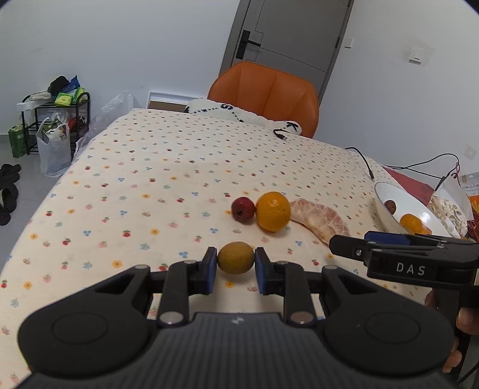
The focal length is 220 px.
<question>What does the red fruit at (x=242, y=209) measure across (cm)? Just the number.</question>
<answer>2.5</answer>
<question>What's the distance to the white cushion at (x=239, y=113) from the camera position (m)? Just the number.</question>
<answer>0.845</answer>
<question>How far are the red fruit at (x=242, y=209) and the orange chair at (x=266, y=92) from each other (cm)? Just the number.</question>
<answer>85.0</answer>
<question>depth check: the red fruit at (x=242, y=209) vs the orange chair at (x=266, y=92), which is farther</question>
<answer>orange chair</answer>
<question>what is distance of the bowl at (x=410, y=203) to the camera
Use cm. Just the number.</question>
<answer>35.3</answer>
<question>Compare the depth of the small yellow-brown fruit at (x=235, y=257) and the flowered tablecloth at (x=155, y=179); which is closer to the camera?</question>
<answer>small yellow-brown fruit</answer>
